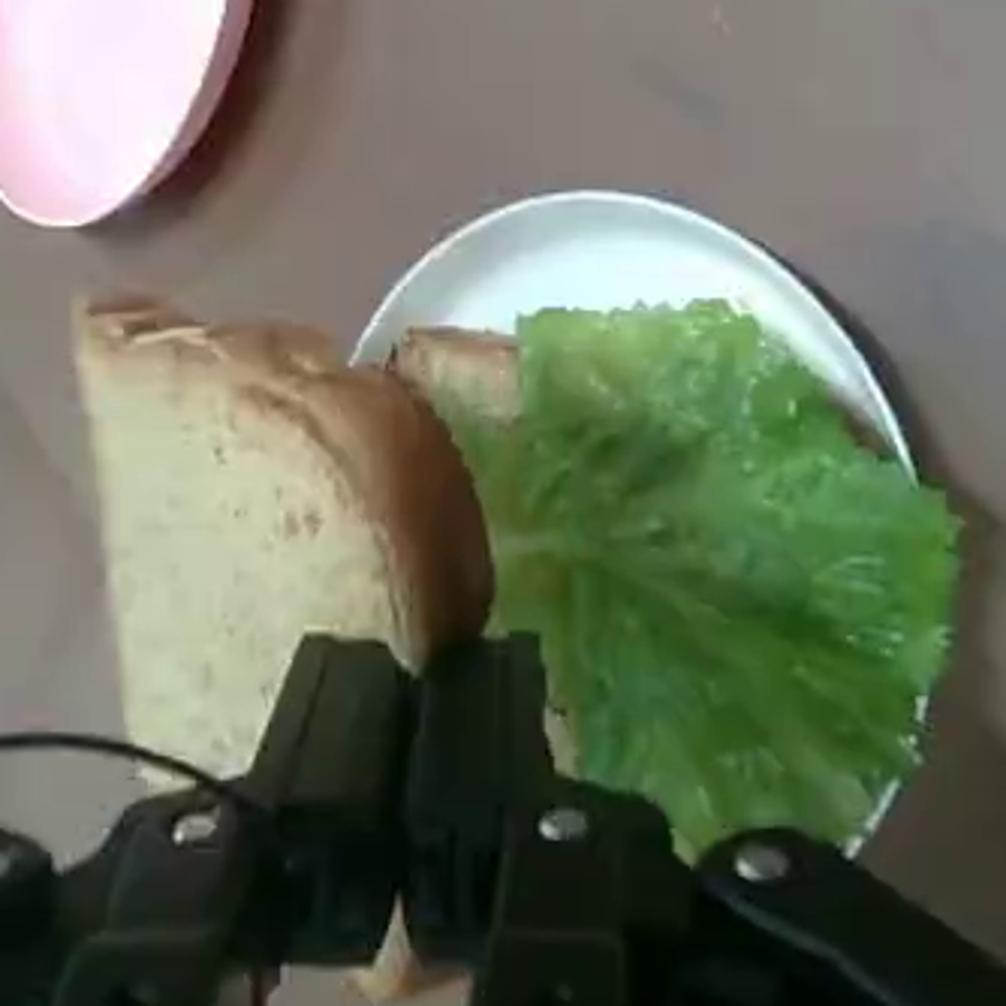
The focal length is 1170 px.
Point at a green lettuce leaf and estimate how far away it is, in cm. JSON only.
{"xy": [712, 549], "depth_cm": 24.2}
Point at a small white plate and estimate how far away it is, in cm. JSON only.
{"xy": [682, 239], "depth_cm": 27.7}
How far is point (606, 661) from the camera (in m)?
0.25
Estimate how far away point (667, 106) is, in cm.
29.8
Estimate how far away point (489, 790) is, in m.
0.12
